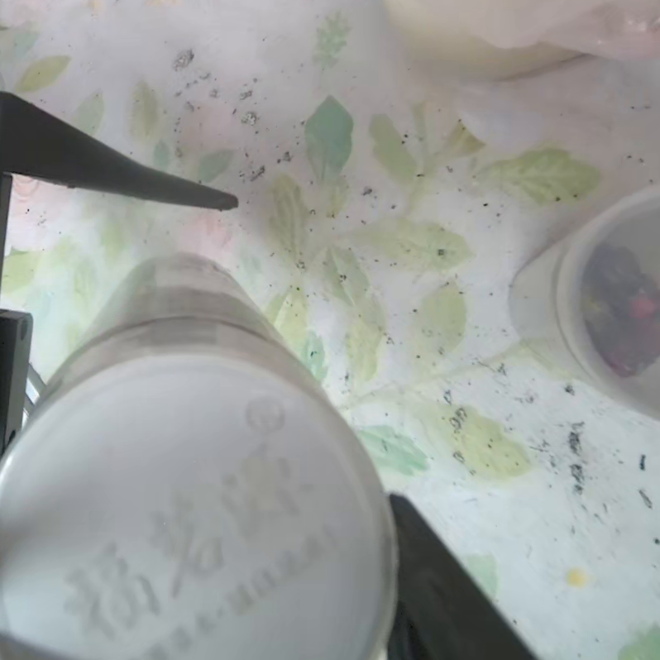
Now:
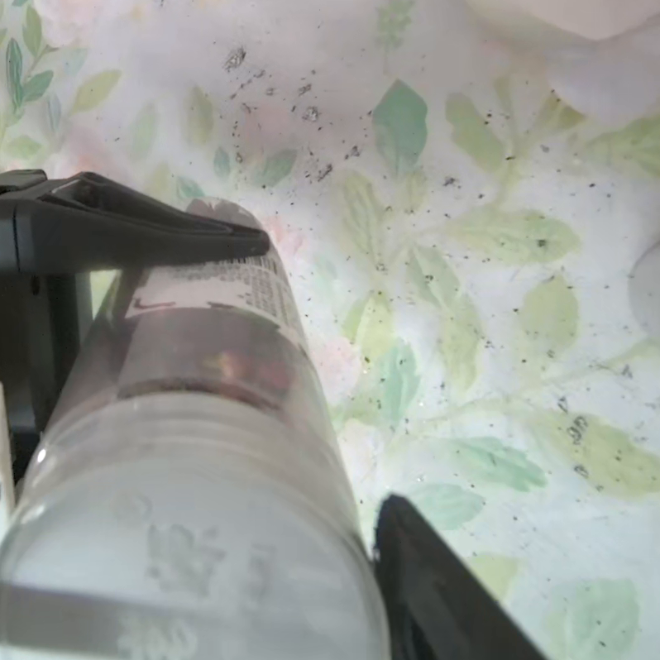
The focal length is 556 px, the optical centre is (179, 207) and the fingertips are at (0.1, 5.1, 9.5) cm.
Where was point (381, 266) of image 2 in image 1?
[301, 264]
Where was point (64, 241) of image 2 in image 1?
[31, 141]
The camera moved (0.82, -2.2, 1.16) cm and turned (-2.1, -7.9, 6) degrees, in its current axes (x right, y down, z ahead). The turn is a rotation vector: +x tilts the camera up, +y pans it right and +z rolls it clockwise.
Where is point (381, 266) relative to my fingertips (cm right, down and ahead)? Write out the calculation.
In image 1: (301, 264)
Lens distortion: small
Without the rotation = (301, 264) rotated by (2.1, 7.9, -6) degrees = (388, 228)
Parallax in y = 228 - 266 = -38 px
Pixels from centre = 228 - 207 = 21 px
Depth = (focal length * move down - pixels from centre * move ahead) / parallax = (556 * (-2.2) - 21 * 1.16) / (-38) = (-1223.2 - 24.36) / (-38) = -1247.56 / (-38) = 32.8 cm
Right of the camera ≈ 11.9 cm
Down from the camera ≈ 3.2 cm
Offset = (right, down, depth) - fingertips = (11.9, 3.2, 32.8) - (0.1, 5.1, 9.5) = (11.8, -1.9, 23.3) cm
Between the fingers? no
